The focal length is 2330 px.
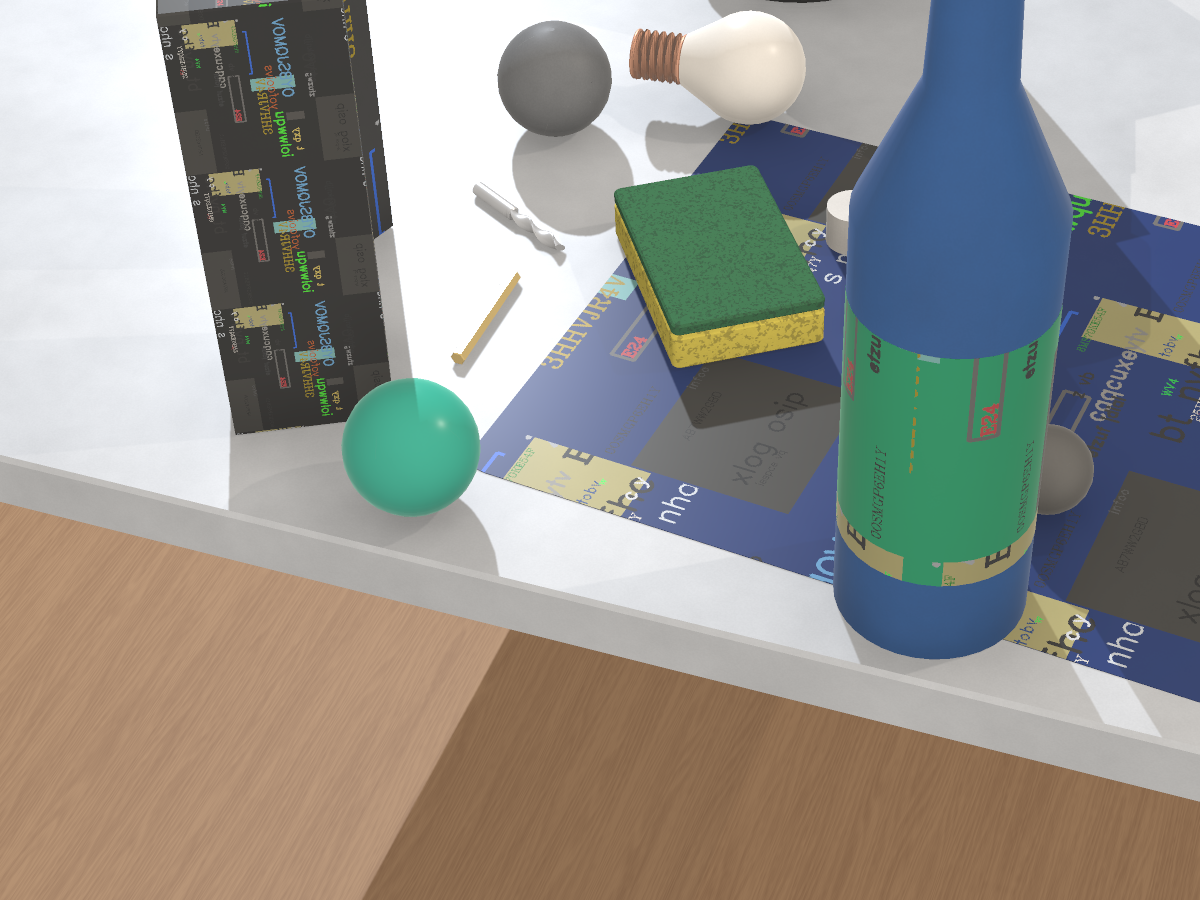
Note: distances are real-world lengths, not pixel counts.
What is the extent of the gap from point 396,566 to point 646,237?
0.207 metres

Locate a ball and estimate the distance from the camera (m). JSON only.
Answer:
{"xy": [554, 78], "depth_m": 1.124}

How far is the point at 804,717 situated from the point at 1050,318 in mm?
1206

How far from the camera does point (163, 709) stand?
2.008 metres

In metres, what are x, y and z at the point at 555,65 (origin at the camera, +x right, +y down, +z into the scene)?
(-0.022, -0.186, 1.123)

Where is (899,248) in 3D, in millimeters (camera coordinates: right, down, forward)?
(100, -67, 774)

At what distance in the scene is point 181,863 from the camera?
1883 millimetres

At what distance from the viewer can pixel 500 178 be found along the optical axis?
1.140m

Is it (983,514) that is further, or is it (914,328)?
(983,514)

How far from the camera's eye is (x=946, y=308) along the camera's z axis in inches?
30.64

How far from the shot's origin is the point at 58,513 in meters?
1.010

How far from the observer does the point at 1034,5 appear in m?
1.239

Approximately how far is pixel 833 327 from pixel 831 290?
2.7cm

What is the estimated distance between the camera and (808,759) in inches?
76.35

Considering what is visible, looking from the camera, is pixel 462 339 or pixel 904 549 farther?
pixel 462 339

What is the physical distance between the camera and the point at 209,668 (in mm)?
2042

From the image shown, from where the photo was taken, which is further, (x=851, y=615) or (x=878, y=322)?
(x=851, y=615)

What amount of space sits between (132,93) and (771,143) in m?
0.334
